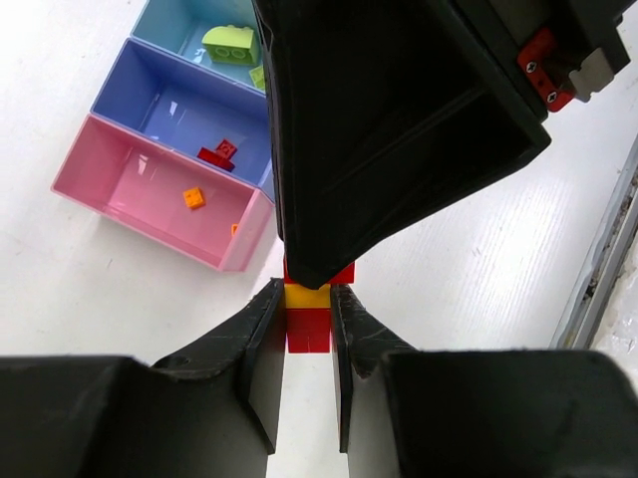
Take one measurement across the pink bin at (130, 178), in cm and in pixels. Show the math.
Physical span ≈ 17.6 cm
Opposite edges: (71, 151), (258, 239)
Apparent span = sqrt((258 - 71)^2 + (239 - 151)^2) = 207 px
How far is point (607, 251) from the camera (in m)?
0.368
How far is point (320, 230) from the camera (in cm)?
11.4
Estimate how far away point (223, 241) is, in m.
0.383
